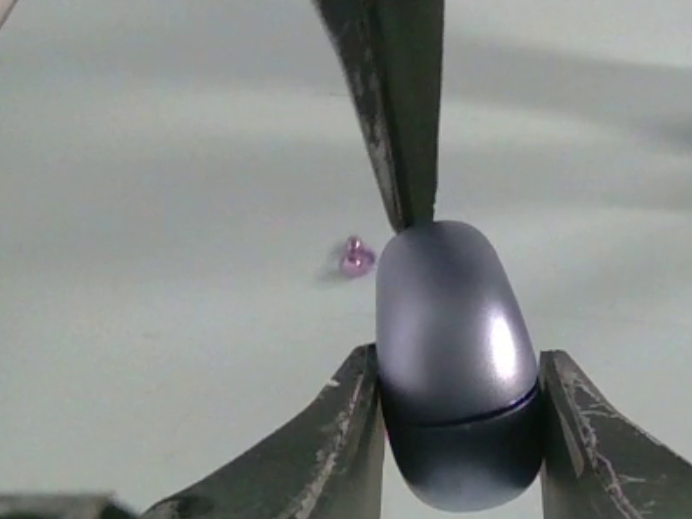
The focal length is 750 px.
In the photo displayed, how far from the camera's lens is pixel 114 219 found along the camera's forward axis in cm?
59.2

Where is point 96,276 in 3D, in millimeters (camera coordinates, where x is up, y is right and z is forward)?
(-13, -171, 566)

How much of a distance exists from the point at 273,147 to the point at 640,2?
1.138 feet

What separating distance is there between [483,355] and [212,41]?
24.14 inches

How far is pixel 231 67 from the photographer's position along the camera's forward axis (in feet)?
2.175

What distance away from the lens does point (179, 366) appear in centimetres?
51.8

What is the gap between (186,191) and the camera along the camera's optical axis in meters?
0.596

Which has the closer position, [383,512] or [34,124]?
[383,512]

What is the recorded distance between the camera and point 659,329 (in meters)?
0.473

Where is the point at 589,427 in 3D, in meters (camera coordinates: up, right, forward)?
(-0.023, 0.033, 0.098)

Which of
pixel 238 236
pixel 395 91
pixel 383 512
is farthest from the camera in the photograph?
pixel 238 236

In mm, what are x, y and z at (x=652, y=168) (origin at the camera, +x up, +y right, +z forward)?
(70, 232, 542)

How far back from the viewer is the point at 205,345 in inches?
20.59

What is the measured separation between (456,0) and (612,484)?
646mm

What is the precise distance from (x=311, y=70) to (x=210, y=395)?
0.291 metres

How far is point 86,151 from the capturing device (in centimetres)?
63.3

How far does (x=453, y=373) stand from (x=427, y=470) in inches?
0.71

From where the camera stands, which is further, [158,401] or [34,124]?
[34,124]

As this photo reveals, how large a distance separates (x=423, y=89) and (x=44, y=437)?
0.421 m

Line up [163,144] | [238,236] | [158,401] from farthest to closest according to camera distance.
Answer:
[163,144] > [238,236] > [158,401]

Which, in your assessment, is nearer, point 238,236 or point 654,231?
point 654,231

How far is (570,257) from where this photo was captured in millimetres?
512

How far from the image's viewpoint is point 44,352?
54.0cm
